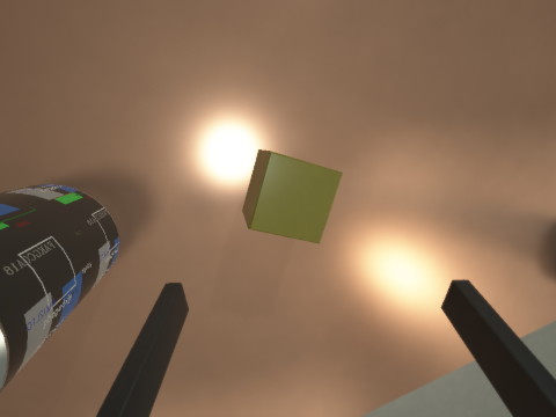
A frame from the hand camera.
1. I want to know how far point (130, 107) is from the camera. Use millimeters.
Maybe 169 millimeters.
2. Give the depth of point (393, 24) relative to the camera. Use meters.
The camera is 0.192 meters from point (393, 24).
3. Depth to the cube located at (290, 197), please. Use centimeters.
It's 15.6 centimeters away.
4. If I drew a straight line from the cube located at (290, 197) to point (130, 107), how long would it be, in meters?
Looks like 0.119 meters.
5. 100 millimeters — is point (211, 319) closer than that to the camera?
Nope.
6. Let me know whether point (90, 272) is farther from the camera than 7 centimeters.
Yep.
